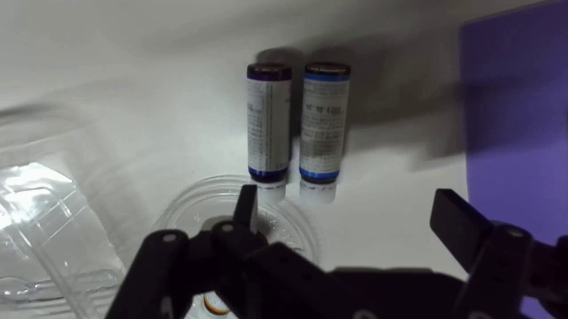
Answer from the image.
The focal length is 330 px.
**Question:** From this photo, how wide is the bottle at (326, 78) (centimetres)? Just the number.
**Answer:** 2.3

**Question:** What is the longest measurement of the bottle at (326, 78) (centimetres)? Just the number.
**Answer:** 8.0

**Question:** Tell me how far into the scene the bottle at (326, 78) sits, measured from the camera. Report lengths in centimetres. Just the number.
**Answer:** 16.2

